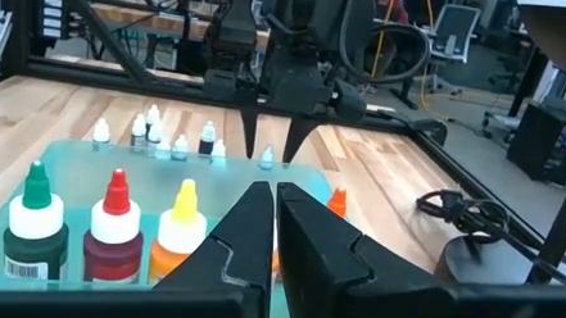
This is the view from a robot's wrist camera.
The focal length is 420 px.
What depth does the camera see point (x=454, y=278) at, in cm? I'd estimate 37.4 centimetres.
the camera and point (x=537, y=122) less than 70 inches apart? nope
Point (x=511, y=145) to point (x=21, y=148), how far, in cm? Around 381.3 centimetres.
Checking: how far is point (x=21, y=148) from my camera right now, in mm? The camera is 476 millimetres from point (x=21, y=148).
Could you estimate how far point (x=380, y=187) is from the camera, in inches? Its depth is about 22.8 inches.
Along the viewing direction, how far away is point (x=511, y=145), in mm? Point (x=511, y=145) sits about 3604 millimetres away.
